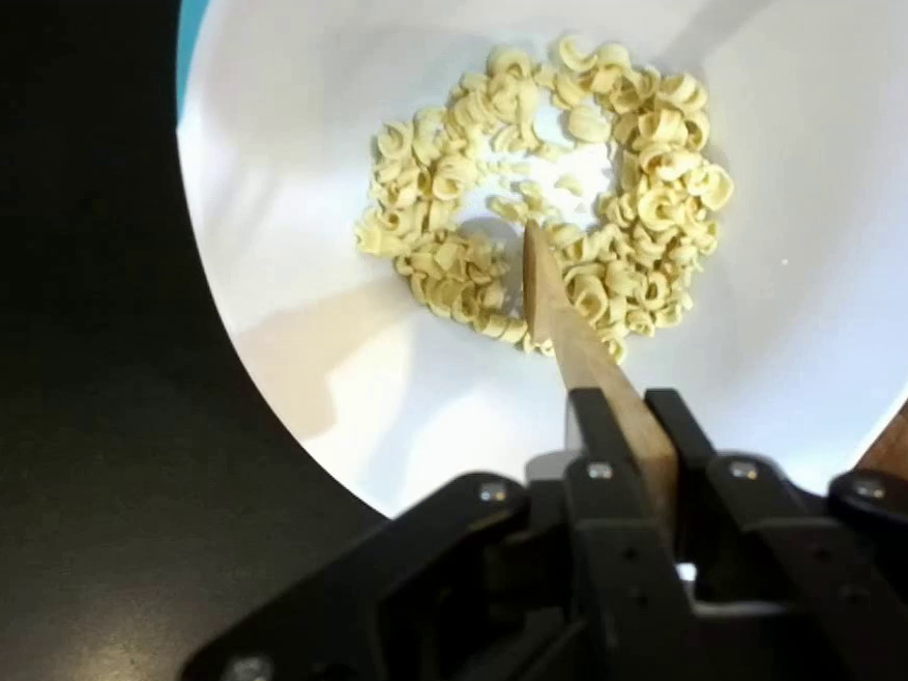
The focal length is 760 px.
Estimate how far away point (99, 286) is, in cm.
41.8
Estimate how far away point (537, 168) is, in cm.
38.6
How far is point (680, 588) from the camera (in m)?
0.092
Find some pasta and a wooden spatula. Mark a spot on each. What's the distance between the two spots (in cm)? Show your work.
Pasta: at (630, 262), depth ≈ 38.8 cm
Wooden spatula: at (652, 447), depth ≈ 14.3 cm
Offset in the image plane ≈ 8.1 cm
Depth offset = 38.8 − 14.3 = 24.5 cm
Distance = √(offset in the image plane² + depth offset²) = √(8.1² + 24.5²) = 25.8 cm
